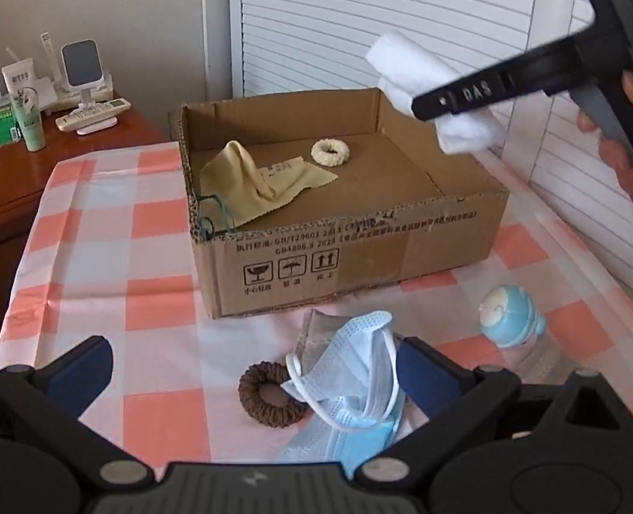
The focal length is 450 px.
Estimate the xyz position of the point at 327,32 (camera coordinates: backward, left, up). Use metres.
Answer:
(-0.770, -0.032, 0.423)

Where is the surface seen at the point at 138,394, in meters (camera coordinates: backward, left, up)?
(-0.273, 0.117, -0.094)

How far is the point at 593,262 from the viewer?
0.401 metres

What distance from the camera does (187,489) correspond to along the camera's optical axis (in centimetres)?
5.5

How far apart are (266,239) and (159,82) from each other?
0.882 m

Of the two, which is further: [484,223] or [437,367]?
[484,223]

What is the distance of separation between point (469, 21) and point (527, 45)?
0.121m

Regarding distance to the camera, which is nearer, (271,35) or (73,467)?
(73,467)

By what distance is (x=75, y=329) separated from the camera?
30.1 cm

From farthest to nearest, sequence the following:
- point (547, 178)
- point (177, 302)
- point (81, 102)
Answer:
point (81, 102) > point (547, 178) > point (177, 302)

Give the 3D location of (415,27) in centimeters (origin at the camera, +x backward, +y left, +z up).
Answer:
(-61.8, -16.5, 35.3)

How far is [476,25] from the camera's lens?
1.768 feet

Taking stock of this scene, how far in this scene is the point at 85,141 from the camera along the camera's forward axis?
0.643 metres

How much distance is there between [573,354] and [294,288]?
0.234 m

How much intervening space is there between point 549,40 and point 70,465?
57.2 centimetres

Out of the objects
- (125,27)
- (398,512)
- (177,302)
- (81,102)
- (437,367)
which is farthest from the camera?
(125,27)

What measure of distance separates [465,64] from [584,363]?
0.456 meters

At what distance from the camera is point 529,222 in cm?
44.4

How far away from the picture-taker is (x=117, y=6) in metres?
0.801

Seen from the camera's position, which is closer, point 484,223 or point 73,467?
point 73,467

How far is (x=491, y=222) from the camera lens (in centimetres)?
35.4

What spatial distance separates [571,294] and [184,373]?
33.8 centimetres

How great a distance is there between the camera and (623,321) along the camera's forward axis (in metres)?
0.340
